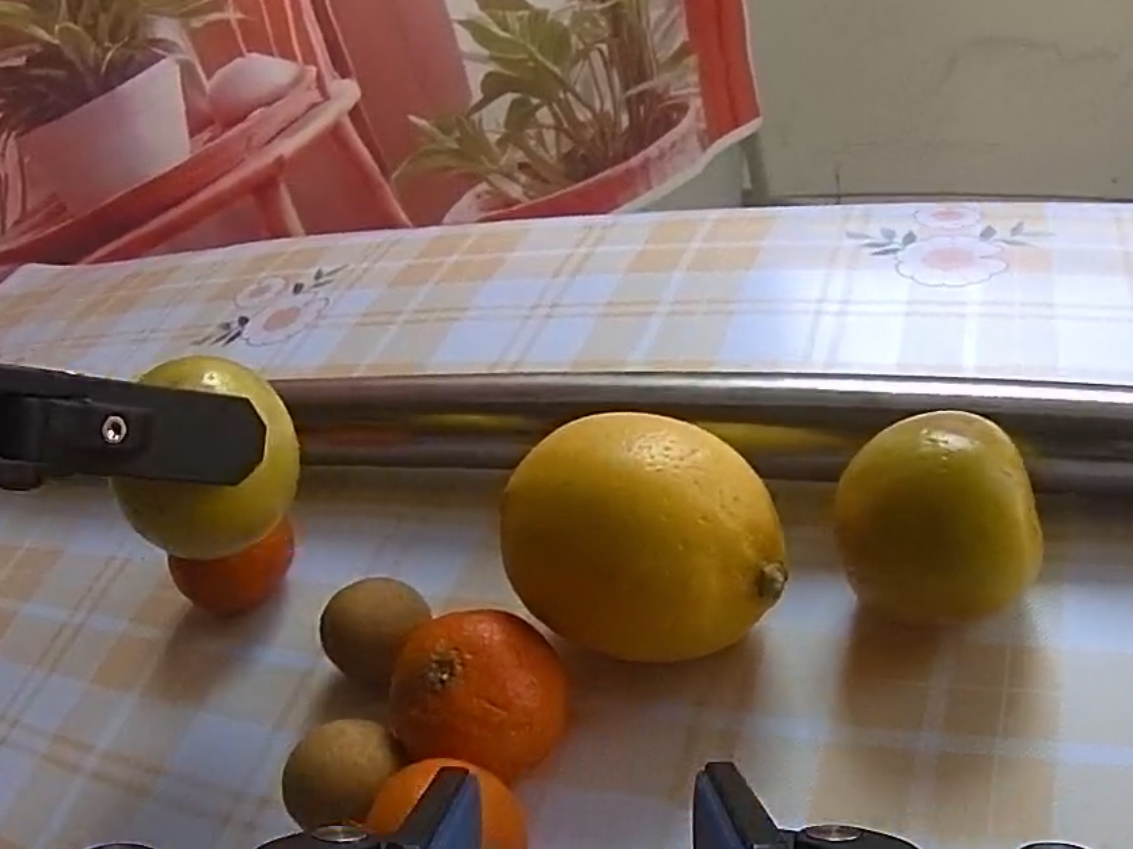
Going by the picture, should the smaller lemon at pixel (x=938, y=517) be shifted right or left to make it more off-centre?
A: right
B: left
A
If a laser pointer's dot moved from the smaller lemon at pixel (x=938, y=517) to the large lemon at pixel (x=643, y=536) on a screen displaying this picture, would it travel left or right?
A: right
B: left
B
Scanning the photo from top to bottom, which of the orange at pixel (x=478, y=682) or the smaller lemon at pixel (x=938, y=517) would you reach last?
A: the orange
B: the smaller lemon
A
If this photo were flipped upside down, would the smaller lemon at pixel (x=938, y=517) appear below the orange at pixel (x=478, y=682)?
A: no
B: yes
B
